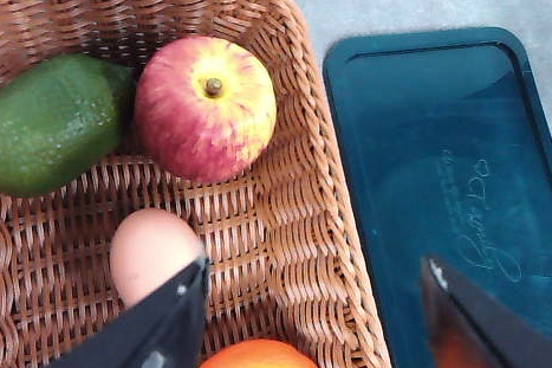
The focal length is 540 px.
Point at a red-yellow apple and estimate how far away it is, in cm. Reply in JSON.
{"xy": [205, 96], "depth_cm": 25.5}
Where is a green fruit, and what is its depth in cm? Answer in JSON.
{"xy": [60, 115], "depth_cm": 24.4}
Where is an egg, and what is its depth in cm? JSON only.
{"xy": [155, 244], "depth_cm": 25.6}
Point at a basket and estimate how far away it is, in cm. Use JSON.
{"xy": [20, 291], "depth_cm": 26.8}
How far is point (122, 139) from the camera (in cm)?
27.8
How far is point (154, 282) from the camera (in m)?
0.250
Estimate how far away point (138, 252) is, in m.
0.254
